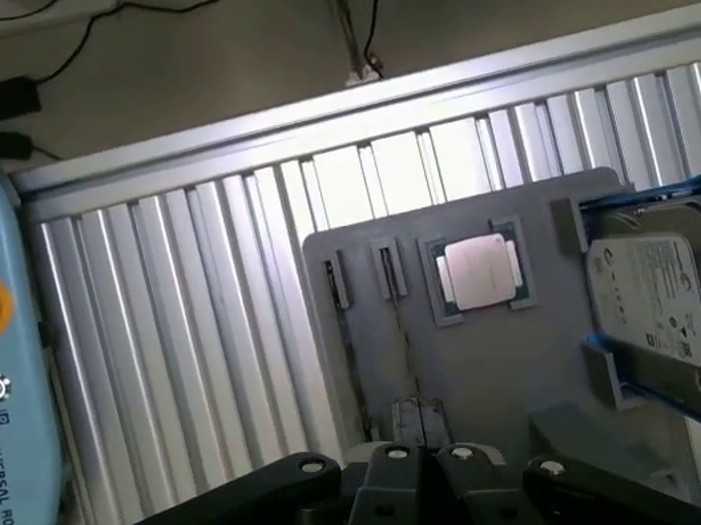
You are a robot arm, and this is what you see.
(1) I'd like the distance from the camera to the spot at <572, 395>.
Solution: It's about 0.33 m away.
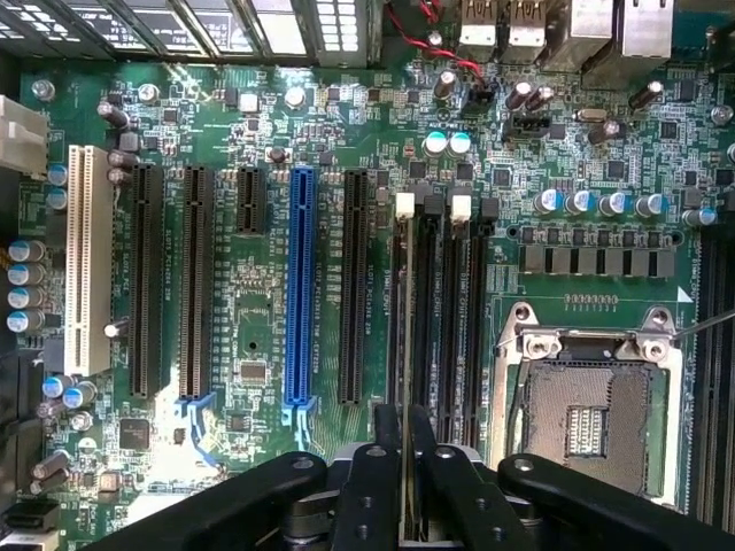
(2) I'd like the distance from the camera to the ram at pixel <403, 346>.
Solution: It's about 0.18 m away.
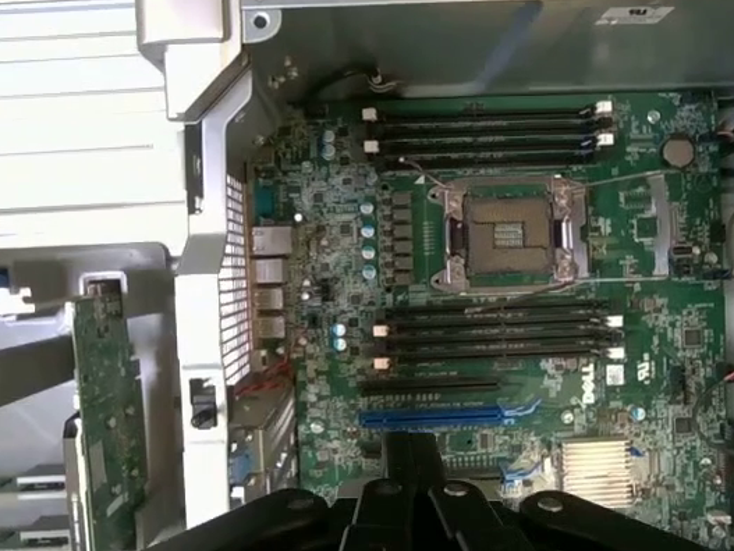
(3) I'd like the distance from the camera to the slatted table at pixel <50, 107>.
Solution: It's about 0.38 m away.
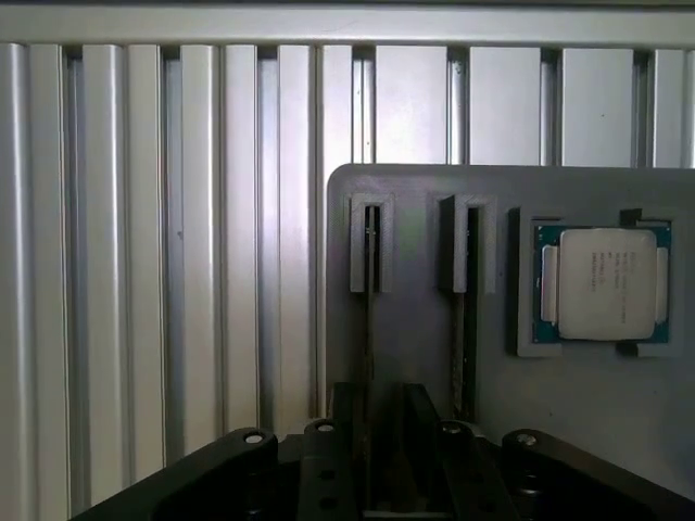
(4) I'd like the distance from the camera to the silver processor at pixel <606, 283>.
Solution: It's about 0.16 m away.
